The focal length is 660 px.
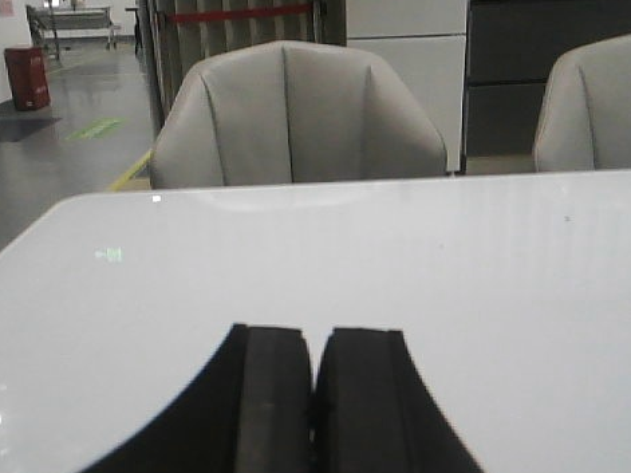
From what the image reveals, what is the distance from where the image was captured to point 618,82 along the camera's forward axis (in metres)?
1.050

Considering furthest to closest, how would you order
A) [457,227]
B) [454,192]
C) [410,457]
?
[454,192]
[457,227]
[410,457]

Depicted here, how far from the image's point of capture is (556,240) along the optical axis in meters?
0.672

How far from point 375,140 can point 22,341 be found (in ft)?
2.354

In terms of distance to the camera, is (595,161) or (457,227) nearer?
(457,227)

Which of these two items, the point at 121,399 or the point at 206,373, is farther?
the point at 121,399

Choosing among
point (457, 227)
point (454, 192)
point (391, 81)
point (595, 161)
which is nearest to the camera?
point (457, 227)

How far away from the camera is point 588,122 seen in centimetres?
103.6

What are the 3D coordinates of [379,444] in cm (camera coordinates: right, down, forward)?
(0.8, 2.6, 8.4)

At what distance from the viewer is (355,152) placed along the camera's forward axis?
113.5 centimetres

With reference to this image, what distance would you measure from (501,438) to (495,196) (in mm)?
469

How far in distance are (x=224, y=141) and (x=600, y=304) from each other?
72.3 centimetres

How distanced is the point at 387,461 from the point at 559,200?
76.3cm

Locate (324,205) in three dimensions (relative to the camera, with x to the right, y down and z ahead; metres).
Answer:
(0.012, -0.038, 0.810)

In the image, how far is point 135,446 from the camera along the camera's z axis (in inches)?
3.13

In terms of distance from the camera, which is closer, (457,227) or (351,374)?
(351,374)

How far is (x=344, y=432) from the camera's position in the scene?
86mm

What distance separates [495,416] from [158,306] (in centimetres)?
30.3

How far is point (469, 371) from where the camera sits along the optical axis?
45.8 centimetres

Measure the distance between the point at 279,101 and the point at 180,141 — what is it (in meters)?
0.204

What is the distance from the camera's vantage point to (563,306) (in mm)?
540

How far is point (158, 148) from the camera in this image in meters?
1.040

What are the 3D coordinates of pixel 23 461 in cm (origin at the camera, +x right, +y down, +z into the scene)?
(-17.2, 13.3, 39.4)
